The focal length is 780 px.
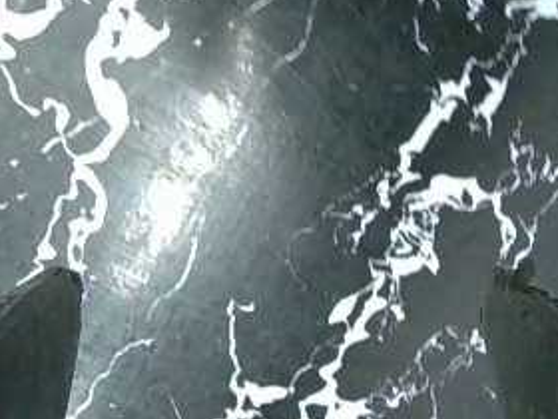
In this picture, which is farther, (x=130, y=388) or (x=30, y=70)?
(x=130, y=388)

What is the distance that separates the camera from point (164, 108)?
11.95 inches

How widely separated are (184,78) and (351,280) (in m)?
0.107

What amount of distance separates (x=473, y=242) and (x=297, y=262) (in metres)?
0.072

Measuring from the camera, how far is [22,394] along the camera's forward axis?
115mm

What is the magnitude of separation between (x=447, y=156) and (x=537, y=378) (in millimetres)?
198

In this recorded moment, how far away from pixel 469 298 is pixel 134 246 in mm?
141

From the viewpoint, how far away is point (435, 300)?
329 mm

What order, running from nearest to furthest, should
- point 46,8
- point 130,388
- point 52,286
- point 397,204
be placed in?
1. point 52,286
2. point 46,8
3. point 397,204
4. point 130,388

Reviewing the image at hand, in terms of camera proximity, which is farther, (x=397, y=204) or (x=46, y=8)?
(x=397, y=204)

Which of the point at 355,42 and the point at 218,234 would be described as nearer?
the point at 355,42

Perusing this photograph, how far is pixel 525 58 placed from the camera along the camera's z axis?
29.2 cm

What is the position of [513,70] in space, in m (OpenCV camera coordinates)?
(0.089, -0.053, 0.294)

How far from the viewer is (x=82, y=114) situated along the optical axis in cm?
30.5

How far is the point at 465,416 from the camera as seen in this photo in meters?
0.349

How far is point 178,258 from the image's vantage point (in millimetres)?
326

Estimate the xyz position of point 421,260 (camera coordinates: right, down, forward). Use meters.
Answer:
(0.059, 0.021, 0.323)

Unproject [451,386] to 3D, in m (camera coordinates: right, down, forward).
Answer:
(0.076, 0.077, 0.343)

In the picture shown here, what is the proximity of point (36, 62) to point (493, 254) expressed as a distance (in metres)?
0.197

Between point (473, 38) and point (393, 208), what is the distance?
73 mm

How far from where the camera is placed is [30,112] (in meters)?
0.306

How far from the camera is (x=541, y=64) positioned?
0.962ft

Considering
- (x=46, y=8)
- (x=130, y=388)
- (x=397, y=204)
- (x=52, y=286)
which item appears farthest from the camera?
(x=130, y=388)
